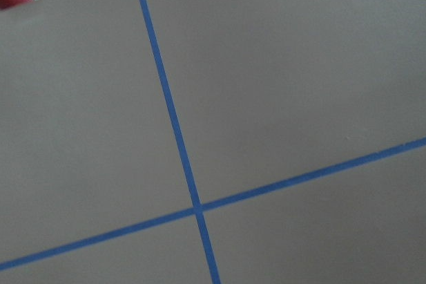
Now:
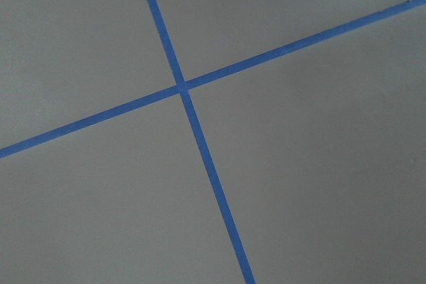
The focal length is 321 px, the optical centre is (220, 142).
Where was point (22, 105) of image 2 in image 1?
[61, 214]
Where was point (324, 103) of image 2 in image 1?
[324, 234]
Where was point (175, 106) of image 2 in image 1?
[190, 225]
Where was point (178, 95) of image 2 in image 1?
[193, 215]
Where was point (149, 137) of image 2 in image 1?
[166, 252]
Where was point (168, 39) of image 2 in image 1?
[188, 165]
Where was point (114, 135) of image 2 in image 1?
[135, 248]
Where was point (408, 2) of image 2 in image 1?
[402, 146]
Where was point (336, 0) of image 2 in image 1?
[336, 140]
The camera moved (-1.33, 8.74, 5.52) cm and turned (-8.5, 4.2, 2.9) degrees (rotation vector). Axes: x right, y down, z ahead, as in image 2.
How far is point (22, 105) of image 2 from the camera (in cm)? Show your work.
Same point in image 1: (61, 214)
Lens distortion: small
Without the rotation = (61, 214) rotated by (8.5, -4.2, -2.9) degrees = (38, 176)
Shift in y = 176 − 105 = 71 px
Pixels from centre = 176 − 142 = 34 px
Depth = (focal length × move down − pixels from centre × move ahead) / shift = (321 × 8.74 − 34 × 5.52) / 71 = (2805.54 − 187.68) / 71 = 2617.86 / 71 = 36.9 cm
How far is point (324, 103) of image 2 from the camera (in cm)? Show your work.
Same point in image 1: (324, 234)
Lens distortion: small
Without the rotation = (324, 234) rotated by (8.5, -4.2, -2.9) degrees = (299, 178)
Shift in y = 178 − 103 = 75 px
Pixels from centre = 178 − 142 = 36 px
Depth = (focal length × move down − pixels from centre × move ahead) / shift = (321 × 8.74 − 36 × 5.52) / 75 = (2805.54 − 198.72) / 75 = 2606.82 / 75 = 34.8 cm
